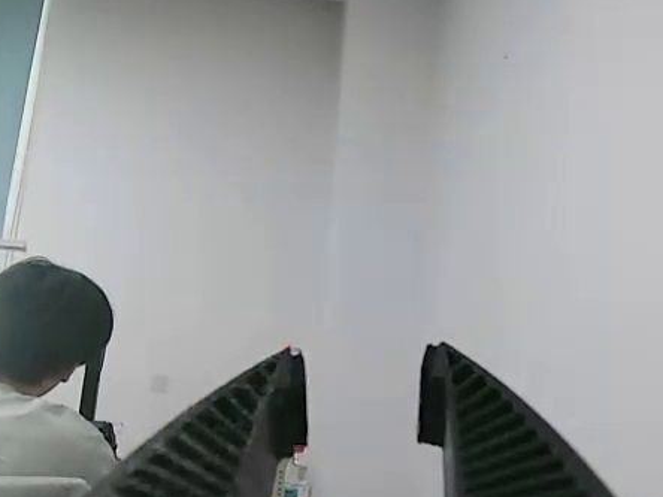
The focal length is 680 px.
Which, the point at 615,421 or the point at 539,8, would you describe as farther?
the point at 539,8

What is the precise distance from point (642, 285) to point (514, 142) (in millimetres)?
557

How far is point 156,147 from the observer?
2372 millimetres

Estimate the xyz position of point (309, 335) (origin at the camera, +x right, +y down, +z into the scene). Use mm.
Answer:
(-73, 292, 2288)

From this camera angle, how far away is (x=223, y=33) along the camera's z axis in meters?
2.45

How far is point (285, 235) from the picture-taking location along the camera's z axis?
2.33 metres

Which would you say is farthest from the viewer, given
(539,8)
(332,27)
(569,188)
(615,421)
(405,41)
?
(332,27)

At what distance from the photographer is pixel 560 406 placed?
1.10 meters

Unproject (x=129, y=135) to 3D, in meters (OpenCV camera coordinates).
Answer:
(-0.701, -0.394, 2.375)

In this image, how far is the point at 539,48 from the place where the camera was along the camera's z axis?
4.536 ft

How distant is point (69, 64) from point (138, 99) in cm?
26.9

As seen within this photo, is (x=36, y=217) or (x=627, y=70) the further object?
(x=36, y=217)

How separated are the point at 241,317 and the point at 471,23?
1.18 meters

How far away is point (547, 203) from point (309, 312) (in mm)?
1189

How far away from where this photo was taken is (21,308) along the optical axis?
3.533 ft

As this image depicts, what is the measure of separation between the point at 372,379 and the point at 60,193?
125.9 centimetres

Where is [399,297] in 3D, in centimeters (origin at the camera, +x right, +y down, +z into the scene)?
(19.4, 14.1, 192.7)

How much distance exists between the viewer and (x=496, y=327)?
138.3 cm

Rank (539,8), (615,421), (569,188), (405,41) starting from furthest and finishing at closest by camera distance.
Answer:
(405,41) > (539,8) > (569,188) > (615,421)

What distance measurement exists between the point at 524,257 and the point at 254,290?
1.19 meters

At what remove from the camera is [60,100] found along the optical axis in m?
2.39

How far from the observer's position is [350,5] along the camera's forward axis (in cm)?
222.0

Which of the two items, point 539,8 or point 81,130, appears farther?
point 81,130
